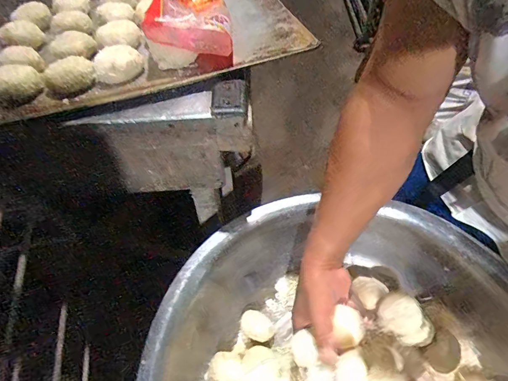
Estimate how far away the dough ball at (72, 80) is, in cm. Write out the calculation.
Edge pixels: (43, 77), (95, 77)
Physical size ≈ 6.7 cm
Apparent size = 95 − 43 = 52 px
Focal length ≈ 340 px
Depth = focal length × physical size / apparent size = 340 × 6.7 / 52 = 43.8 cm
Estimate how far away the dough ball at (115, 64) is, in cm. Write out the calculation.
Edge pixels: (93, 64), (145, 64)
Physical size ≈ 6.8 cm
Apparent size = 145 − 93 = 52 px
Depth = focal length × physical size / apparent size = 340 × 6.8 / 52 = 44.5 cm
